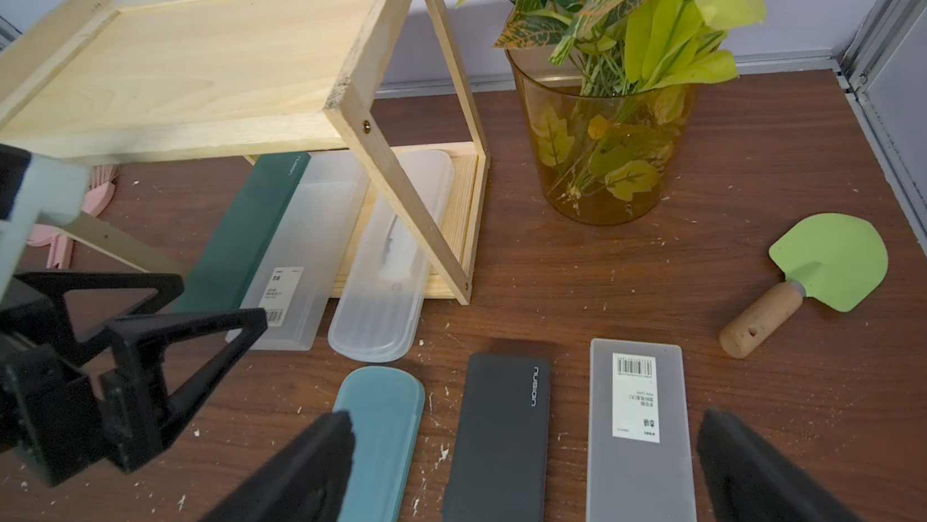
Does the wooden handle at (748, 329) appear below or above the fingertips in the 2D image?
Above.

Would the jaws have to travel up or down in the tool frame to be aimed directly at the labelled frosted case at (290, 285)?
Down.

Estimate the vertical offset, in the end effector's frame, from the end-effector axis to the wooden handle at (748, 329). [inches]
Down by 4.4 inches.

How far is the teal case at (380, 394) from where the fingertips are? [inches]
10.8 inches.

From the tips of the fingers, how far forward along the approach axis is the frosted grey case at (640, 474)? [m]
0.097 meters.

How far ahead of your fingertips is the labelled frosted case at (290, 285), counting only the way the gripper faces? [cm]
24.2 centimeters.

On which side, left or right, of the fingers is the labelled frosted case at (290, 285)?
Left.

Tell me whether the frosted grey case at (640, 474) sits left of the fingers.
No.

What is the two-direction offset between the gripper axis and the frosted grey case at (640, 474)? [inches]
Right by 3.6 inches, then down by 6.9 inches.

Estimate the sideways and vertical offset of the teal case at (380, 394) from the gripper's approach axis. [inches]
Left by 4.4 inches, then down by 7.3 inches.

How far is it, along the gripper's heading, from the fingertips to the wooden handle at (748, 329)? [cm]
16.4 centimeters.

